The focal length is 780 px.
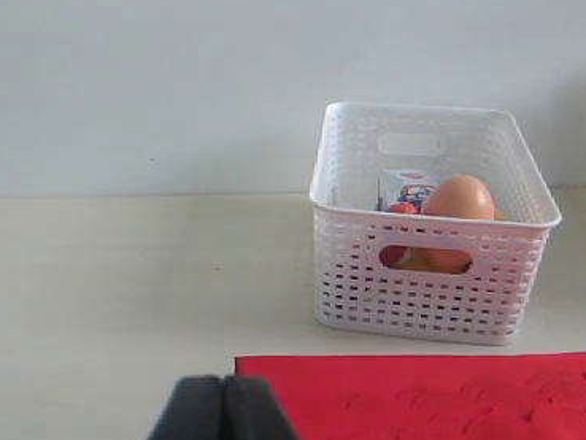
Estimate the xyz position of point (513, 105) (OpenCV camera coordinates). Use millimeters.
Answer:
(189, -99, 699)

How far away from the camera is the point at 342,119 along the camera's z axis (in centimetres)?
65.4

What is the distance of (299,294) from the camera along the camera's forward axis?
0.550 meters

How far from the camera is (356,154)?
667mm

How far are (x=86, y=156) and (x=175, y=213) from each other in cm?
9.5

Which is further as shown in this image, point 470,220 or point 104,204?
point 104,204

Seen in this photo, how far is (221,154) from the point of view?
685 mm

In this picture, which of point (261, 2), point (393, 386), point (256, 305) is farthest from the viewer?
point (261, 2)

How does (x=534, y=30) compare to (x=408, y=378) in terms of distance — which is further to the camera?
(x=534, y=30)

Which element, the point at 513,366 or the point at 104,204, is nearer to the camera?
the point at 513,366

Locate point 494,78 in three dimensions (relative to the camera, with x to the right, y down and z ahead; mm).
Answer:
(169, -120, 685)

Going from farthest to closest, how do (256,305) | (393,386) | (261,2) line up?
(261,2)
(256,305)
(393,386)

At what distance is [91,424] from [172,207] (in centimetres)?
28.8

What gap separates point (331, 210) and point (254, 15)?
238 millimetres

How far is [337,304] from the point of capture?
50.2 centimetres

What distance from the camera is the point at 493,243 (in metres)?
0.474

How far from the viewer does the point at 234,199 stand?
694 mm

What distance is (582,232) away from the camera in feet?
2.133

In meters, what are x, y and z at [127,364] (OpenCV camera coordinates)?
(-0.100, 0.088, 0.465)

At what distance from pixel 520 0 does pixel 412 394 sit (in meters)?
0.361

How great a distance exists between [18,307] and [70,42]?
0.233 m

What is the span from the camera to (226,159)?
688 millimetres

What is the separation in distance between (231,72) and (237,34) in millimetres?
32
